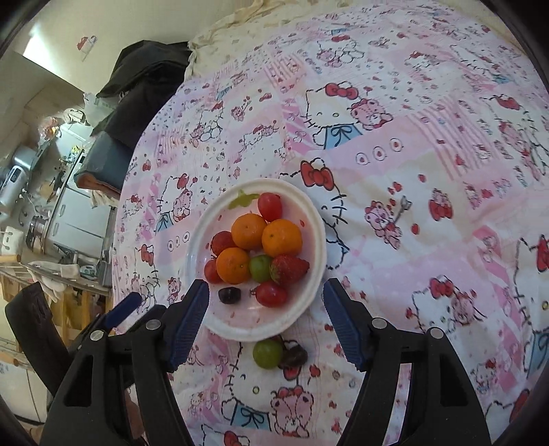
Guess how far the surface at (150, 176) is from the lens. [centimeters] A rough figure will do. ~44 centimeters
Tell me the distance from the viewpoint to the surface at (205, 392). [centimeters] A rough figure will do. ~20 centimeters
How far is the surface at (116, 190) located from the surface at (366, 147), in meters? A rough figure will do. ~0.61 meters
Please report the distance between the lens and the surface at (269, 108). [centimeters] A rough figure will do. ~33 centimeters
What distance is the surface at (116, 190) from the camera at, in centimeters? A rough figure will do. ~49 centimeters
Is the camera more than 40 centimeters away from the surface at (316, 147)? no
